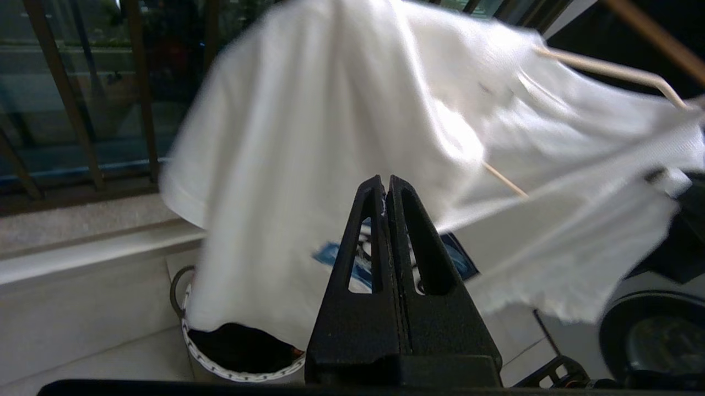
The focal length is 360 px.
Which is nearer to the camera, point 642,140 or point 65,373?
point 642,140

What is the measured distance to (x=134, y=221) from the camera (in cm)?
102.7

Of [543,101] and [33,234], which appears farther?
[33,234]

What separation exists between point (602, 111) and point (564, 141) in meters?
0.029

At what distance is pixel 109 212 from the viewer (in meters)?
1.011

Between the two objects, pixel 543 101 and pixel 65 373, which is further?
pixel 65 373

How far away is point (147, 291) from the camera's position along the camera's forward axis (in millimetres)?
1173

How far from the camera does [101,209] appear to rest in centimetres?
100.4

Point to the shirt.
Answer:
(330, 110)

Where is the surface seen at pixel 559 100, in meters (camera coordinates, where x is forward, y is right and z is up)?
(0.227, 0.132, 0.064)

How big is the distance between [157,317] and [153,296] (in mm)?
73

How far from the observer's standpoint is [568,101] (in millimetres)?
227

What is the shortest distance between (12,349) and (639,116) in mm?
1442

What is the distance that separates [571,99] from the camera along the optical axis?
0.743 feet

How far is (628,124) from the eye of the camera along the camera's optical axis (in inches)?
9.47

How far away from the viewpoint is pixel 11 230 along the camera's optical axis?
902 mm

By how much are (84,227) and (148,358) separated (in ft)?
1.419

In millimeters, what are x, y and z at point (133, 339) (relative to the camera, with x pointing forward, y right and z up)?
(1082, -673, -428)

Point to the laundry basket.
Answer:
[190,336]
